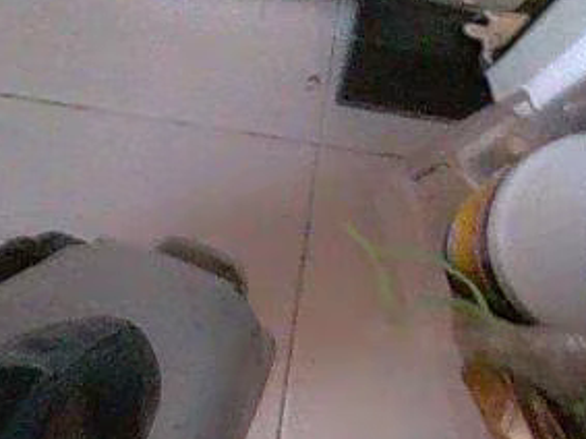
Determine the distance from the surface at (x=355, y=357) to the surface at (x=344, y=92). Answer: Best guess: 0.172 m.
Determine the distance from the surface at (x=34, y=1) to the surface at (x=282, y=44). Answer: Best guess: 0.157 m.
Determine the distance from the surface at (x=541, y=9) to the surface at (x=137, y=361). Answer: Best guess: 0.354 m.
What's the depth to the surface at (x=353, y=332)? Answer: 0.551 m.
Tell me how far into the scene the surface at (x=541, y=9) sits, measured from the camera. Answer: 0.405 m or so.
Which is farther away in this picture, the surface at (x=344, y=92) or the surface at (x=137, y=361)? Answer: My answer is the surface at (x=344, y=92).
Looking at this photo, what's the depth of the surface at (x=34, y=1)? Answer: Close to 0.548 m.
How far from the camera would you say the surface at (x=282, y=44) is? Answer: Around 0.552 m.
